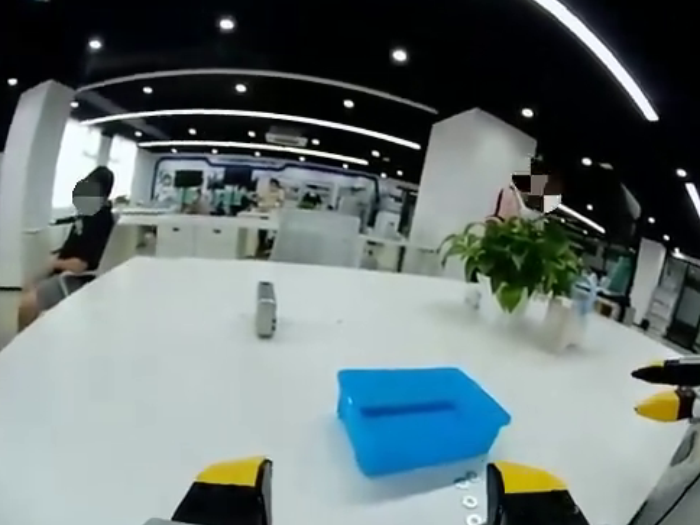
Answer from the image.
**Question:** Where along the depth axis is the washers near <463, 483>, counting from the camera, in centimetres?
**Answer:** 22.2 centimetres or so.

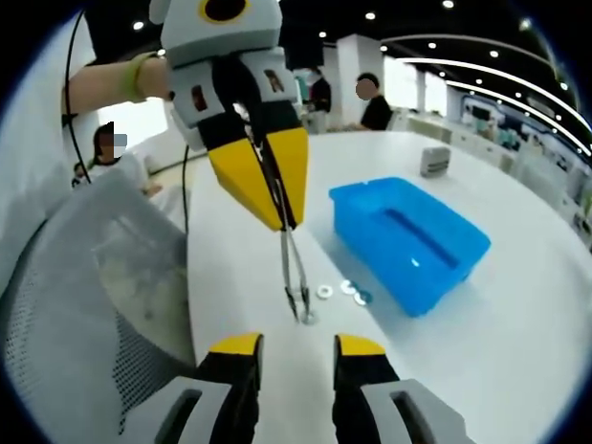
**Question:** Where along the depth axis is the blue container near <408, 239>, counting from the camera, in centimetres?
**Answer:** 22.7 centimetres or so.

